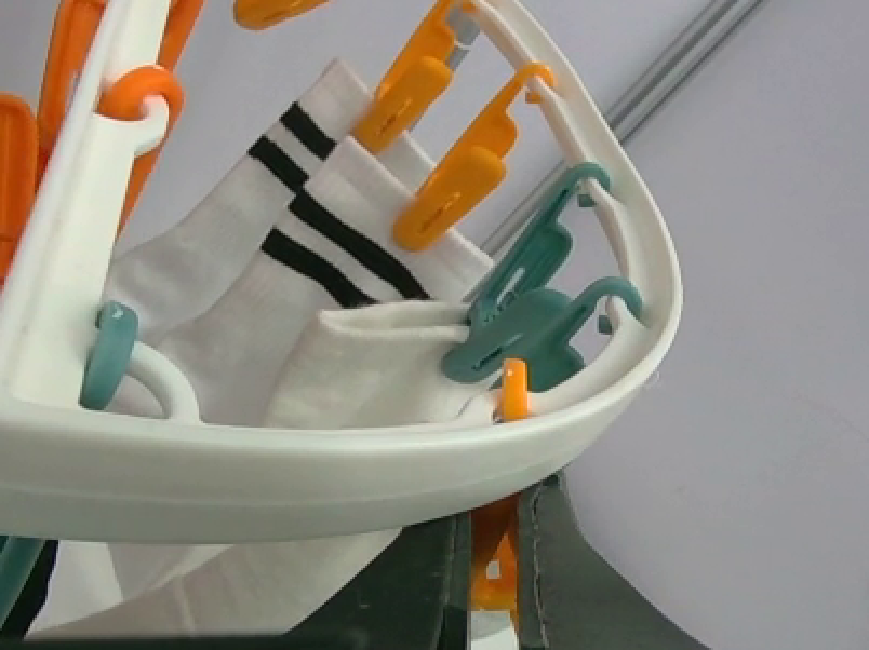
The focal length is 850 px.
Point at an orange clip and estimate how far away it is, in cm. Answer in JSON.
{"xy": [472, 169], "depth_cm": 26.9}
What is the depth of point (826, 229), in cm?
79.8
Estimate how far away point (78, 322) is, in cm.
11.0
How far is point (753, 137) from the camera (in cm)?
84.0
